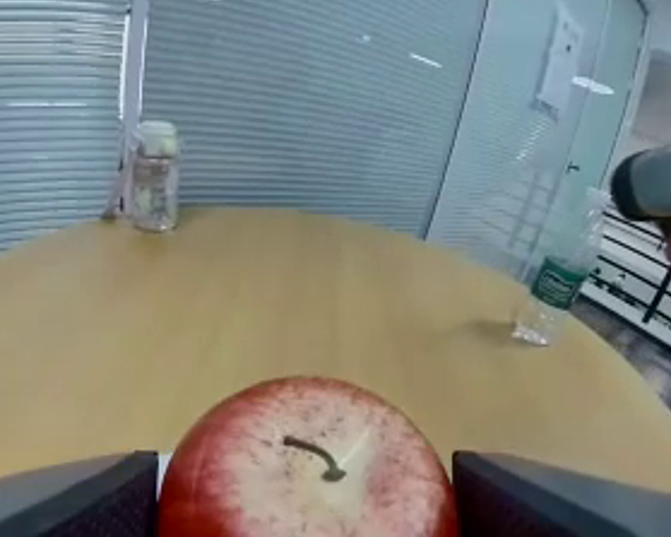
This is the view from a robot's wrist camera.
Prompt: Figure out the depth difference between the pale lid at [159, 136] and the closer red apple at [309, 521]
Response: 466 mm

Prompt: does the camera sit more than 100 mm from point [386, 381]
(Y/N)
Response: Y

Prompt: Seen from the camera, which is farther off, point [42, 148] or point [523, 136]?
Response: point [523, 136]

Prompt: Which one is deeper in the image, point [352, 429] or point [612, 292]?
Response: point [612, 292]

Prompt: What depth would a depth sensor at the camera report for point [126, 343]?
Response: 315 mm

